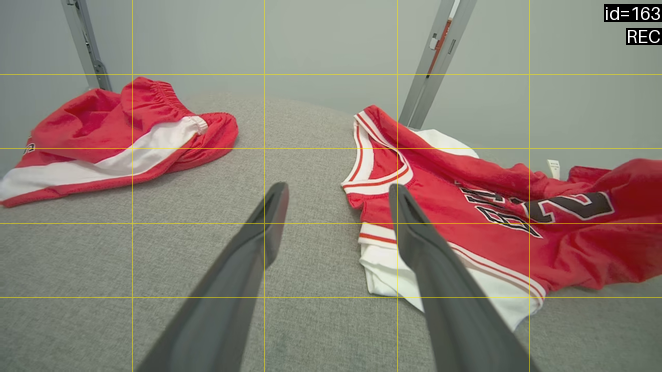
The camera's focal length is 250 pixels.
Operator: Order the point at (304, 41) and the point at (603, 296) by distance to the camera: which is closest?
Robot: The point at (603, 296)
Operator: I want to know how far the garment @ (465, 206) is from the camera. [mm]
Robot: About 273 mm
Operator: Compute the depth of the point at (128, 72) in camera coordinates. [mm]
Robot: About 806 mm
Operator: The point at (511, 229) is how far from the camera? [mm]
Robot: About 260 mm
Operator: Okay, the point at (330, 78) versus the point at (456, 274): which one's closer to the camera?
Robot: The point at (456, 274)
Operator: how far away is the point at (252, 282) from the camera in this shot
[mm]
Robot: About 70 mm
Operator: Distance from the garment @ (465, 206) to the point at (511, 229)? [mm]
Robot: About 51 mm
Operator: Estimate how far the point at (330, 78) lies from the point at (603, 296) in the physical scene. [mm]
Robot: About 701 mm
